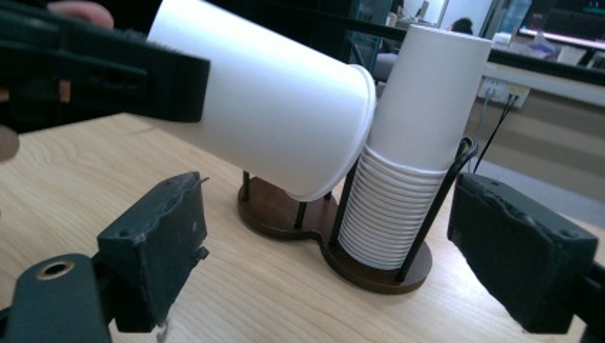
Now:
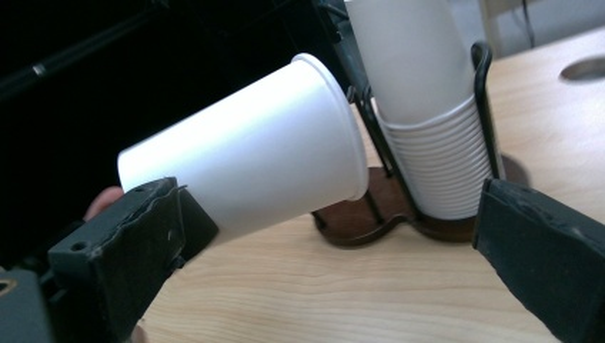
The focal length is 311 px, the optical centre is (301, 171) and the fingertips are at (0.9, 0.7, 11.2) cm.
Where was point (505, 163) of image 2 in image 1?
[423, 249]
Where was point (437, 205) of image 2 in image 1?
[354, 240]
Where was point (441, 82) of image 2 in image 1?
[432, 143]
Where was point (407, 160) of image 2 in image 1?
[359, 187]
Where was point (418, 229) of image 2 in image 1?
[324, 252]
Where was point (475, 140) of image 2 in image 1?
[422, 207]
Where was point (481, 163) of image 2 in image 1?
[413, 229]
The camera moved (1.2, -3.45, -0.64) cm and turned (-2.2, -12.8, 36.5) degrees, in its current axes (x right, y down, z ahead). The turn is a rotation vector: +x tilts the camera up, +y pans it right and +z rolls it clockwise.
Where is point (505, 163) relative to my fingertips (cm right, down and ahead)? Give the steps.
Same point in image 1: (423, 249)
Lens distortion: small
Corrected for the turn = (423, 249) rotated by (2.2, 12.8, -36.5) degrees = (530, 124)
Shift in y = 124 - 163 = -39 px
Pixels from centre = 124 - 171 = -47 px
Depth = (focal length × move down - pixels from centre × move ahead) / shift = (311 × (-3.45) - (-47) × (-0.64)) / (-39) = (-1072.95 - 30.08) / (-39) = -1103.03 / (-39) = 28.3 cm
Right of the camera ≈ 18.8 cm
Down from the camera ≈ -0.7 cm
Offset = (right, down, depth) - fingertips = (18.8, -0.7, 28.3) - (0.9, 0.7, 11.2) = (17.9, -1.4, 17.1) cm
Between the fingers? no
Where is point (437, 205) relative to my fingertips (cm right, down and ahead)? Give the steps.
Same point in image 1: (354, 240)
Lens distortion: small
Corrected for the turn = (354, 240) rotated by (2.2, 12.8, -36.5) degrees = (455, 163)
Shift in y = 163 - 205 = -42 px
Pixels from centre = 163 - 171 = -8 px
Depth = (focal length × move down - pixels from centre × move ahead) / shift = (311 × (-3.45) - (-8) × (-0.64)) / (-42) = (-1072.95 - 5.12) / (-42) = -1078.07 / (-42) = 25.7 cm
Right of the camera = (x - centre x) × depth / focal length = (437 - 301) × 25.7 / 311 = 11.2 cm
Down from the camera = (y - centre y) × depth / focal length = (205 - 171) × 25.7 / 311 = 2.8 cm
Offset = (right, down, depth) - fingertips = (11.2, 2.8, 25.7) - (0.9, 0.7, 11.2) = (10.3, 2.1, 14.5) cm
Between the fingers? no
